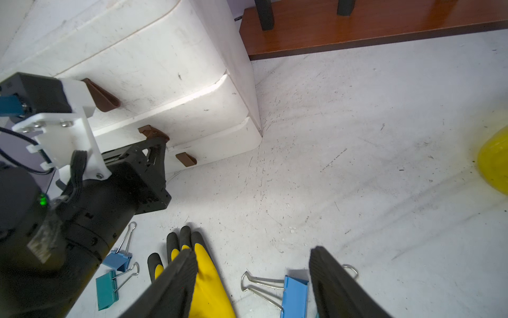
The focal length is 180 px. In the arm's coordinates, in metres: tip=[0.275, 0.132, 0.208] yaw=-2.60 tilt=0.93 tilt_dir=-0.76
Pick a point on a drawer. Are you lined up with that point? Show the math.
Drawer: pixel (169, 82)
Spot straight below the gripper: (295, 246)
Gap right in the image ≈ -0.099 m
Gap up in the image ≈ 0.153 m
Image right, in the arm's axes = (cos(yaw), sin(yaw)) = (cos(-2.60), sin(-2.60)) = (-0.857, -0.516)
Image up, in the arm's axes = (-sin(yaw), cos(yaw)) = (0.516, -0.857)
Move = gap right × image right + gap up × image up = -0.099 × (-0.857, -0.516) + 0.153 × (0.516, -0.857) = (0.164, -0.080) m
Target = tip + move = (0.275, 0.132) + (0.164, -0.080) = (0.439, 0.052) m
Distance to move = √(0.164² + (-0.080)²) = 0.182 m
Lined up (within 0.02 m)? 0.182 ≥ 0.02, so no
